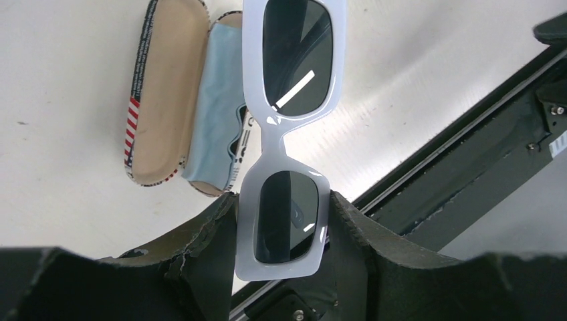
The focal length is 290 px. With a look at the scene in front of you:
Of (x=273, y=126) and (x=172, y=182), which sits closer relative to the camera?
(x=273, y=126)

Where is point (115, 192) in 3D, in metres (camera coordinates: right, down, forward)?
(-0.169, 0.027, 0.281)

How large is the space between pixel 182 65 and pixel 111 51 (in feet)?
0.19

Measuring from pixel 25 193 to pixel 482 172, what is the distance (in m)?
0.53

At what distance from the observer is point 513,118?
15.05 inches

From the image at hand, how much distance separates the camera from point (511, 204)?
43.6 cm

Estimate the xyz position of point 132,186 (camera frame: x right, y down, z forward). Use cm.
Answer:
(-15.4, 2.2, 28.4)

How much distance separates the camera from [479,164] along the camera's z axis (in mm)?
392

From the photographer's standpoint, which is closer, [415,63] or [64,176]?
[64,176]

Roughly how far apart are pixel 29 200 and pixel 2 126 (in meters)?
0.07

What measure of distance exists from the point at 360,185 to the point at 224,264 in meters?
0.27

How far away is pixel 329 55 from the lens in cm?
13.0

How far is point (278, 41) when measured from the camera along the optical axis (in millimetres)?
123

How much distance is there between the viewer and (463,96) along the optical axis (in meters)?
0.35

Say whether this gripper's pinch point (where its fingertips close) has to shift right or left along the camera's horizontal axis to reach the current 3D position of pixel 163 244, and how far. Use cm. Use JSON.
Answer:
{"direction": "left", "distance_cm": 3.3}

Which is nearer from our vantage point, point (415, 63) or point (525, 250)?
point (415, 63)

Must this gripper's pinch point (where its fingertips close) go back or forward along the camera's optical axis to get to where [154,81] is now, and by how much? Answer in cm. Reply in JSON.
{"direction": "forward", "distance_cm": 8.5}

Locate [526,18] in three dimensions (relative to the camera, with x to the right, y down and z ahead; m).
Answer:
(0.282, -0.173, 0.338)

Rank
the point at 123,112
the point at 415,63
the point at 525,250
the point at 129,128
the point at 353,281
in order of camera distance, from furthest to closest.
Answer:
the point at 525,250
the point at 415,63
the point at 123,112
the point at 129,128
the point at 353,281

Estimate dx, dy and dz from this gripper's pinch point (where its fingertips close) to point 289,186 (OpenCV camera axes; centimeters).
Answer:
(0.2, -0.8, -1.2)

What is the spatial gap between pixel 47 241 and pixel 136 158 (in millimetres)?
146

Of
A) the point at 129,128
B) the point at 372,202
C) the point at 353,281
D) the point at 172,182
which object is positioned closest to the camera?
the point at 353,281

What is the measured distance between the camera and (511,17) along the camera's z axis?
1.090 feet

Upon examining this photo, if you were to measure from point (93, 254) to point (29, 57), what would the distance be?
19.0 centimetres

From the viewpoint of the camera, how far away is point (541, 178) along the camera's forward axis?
43.5cm

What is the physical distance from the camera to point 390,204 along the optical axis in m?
0.38

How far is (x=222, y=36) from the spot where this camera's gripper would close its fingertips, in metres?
0.16
